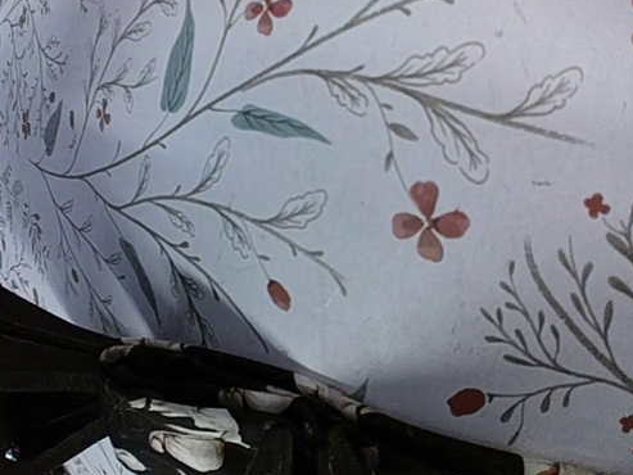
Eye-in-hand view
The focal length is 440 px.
More than 9 cm between the camera and the spot at x=162, y=334? Return JSON.
Answer: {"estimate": true}
Is the distance from the camera to the spot at x=334, y=184 smaller than the distance from the camera to the spot at x=226, y=263? Return JSON.
Answer: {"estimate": true}
From where the camera is, is the spot at x=534, y=306 the more distant one compared to the spot at x=317, y=345? Return JSON.
Answer: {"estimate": false}
